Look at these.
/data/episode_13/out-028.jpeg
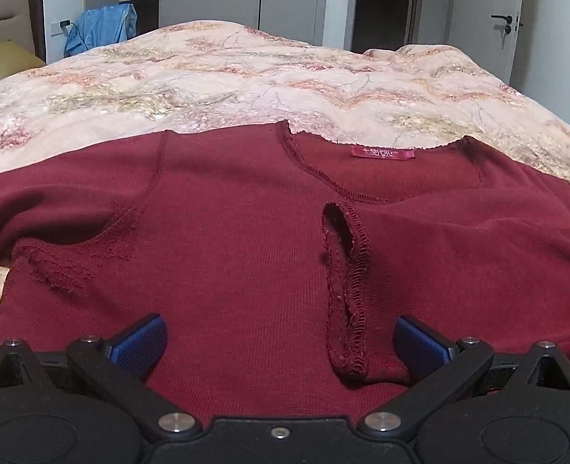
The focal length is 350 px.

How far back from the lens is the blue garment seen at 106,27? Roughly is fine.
1.92 m
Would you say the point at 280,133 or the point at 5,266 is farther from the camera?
The point at 280,133
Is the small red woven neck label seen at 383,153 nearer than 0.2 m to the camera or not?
Nope
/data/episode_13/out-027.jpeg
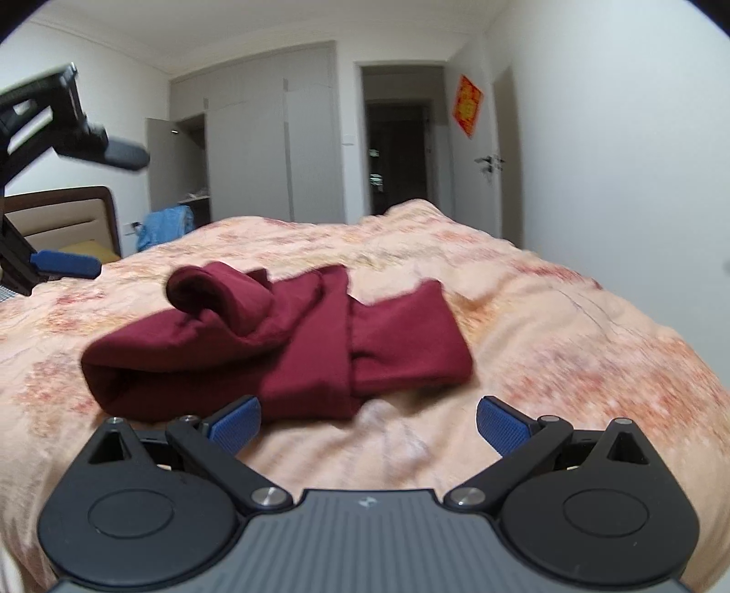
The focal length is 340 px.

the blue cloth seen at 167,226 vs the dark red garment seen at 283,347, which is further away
The blue cloth
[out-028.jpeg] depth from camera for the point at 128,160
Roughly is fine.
0.23 m
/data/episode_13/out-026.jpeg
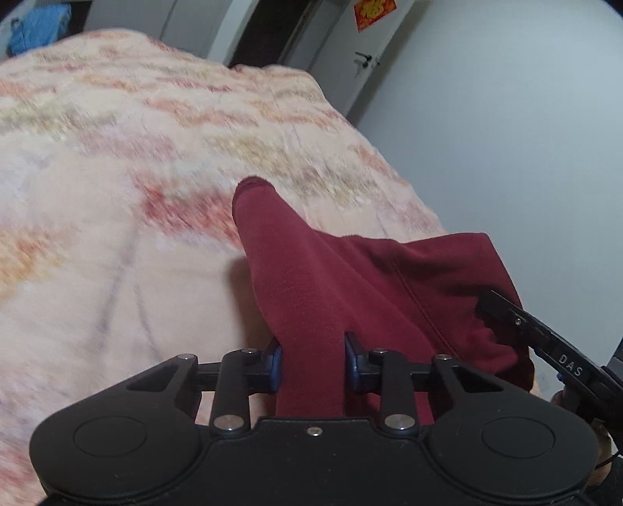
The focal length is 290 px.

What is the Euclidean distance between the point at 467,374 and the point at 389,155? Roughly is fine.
2.24 m
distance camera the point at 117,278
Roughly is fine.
0.21 m
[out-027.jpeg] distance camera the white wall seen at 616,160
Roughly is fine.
1.19 m
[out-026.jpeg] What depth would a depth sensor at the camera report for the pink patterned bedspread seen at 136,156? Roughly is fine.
0.33 m
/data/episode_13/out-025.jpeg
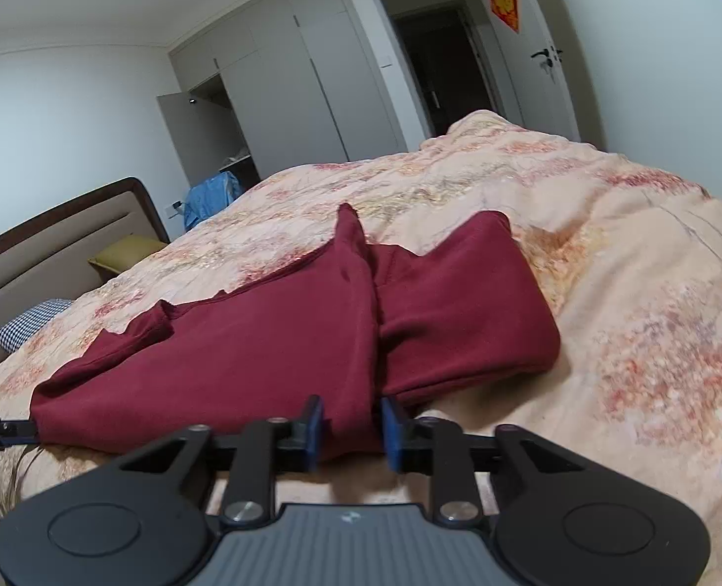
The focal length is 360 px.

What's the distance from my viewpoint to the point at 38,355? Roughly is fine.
0.59 m
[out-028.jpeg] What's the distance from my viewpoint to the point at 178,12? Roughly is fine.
2.28 m
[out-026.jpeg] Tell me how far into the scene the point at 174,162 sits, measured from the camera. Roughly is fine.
0.36 m
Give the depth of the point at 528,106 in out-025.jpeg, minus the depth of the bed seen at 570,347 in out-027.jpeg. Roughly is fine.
2.06 m
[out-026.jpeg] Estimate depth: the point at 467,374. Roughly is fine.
0.08 m
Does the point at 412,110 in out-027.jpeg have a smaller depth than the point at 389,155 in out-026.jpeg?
Nope
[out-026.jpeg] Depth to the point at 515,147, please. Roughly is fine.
1.21 m
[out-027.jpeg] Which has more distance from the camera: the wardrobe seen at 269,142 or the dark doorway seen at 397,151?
The dark doorway
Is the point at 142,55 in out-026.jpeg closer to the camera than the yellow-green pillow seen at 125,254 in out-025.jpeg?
Yep
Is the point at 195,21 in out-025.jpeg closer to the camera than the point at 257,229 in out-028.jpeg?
Nope
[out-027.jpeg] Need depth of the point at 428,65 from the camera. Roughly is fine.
2.47 m
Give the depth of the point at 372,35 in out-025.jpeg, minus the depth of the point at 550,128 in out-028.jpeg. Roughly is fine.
1.94 m
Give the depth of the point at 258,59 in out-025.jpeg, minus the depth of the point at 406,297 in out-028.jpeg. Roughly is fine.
2.48 m
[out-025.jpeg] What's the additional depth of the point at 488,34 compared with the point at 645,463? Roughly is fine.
2.98 m
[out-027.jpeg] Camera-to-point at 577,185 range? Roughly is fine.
1.60 m
